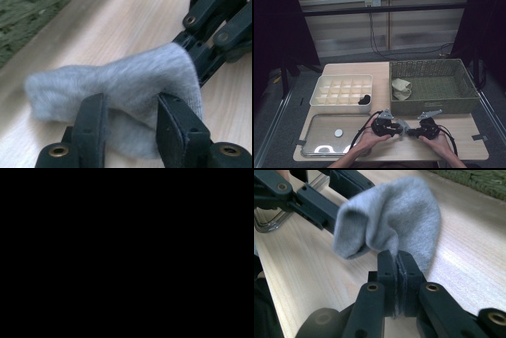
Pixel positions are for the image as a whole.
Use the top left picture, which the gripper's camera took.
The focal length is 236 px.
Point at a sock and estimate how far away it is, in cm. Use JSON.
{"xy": [123, 82], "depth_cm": 8.9}
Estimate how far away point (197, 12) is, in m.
0.132
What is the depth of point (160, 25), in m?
0.201
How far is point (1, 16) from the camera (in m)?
0.122
